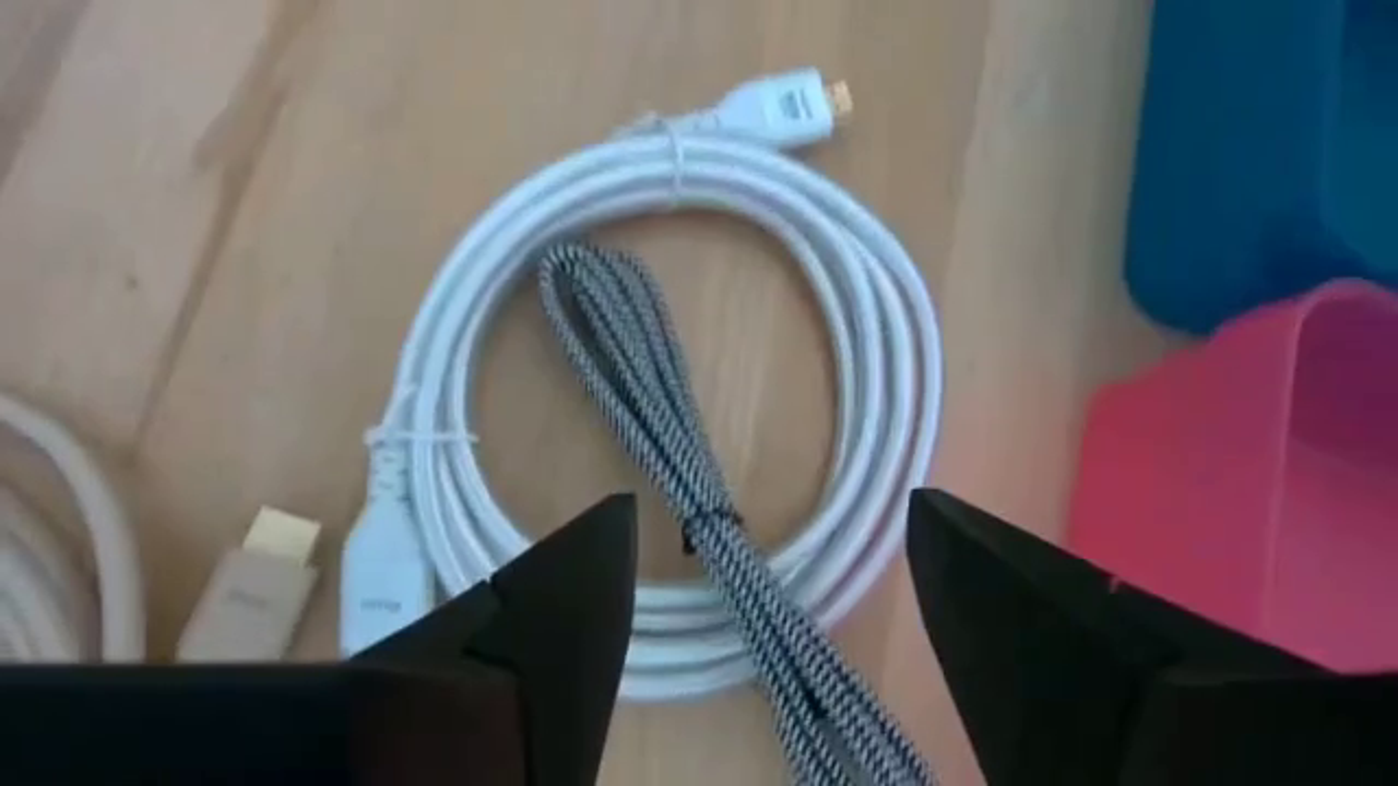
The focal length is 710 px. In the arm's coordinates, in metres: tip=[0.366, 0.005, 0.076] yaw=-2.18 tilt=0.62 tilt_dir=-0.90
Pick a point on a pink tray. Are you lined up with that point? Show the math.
Pink tray: at (1235, 494)
Spot straight below the gripper: (699, 533)
Gap right in the picture ≈ 0.107 m
Gap up in the picture ≈ 0.007 m
Picture right, in the arm's axes = (cos(yaw), sin(yaw)) = (cos(-2.18), sin(-2.18)) = (-0.572, -0.820)
Picture up, in the arm's axes = (-sin(yaw), cos(yaw)) = (0.820, -0.572)
Move = gap right · picture right + gap up · picture up = 0.107 · (-0.572, -0.820) + 0.007 · (0.820, -0.572) = (-0.055, -0.092) m
New position = tip + move = (0.366, 0.005) + (-0.055, -0.092) = (0.311, -0.087) m
Length of the move = √((-0.055)² + (-0.092)²) = 0.107 m
Lined up (within 0.02 m)? 0.107 ≥ 0.02, so no
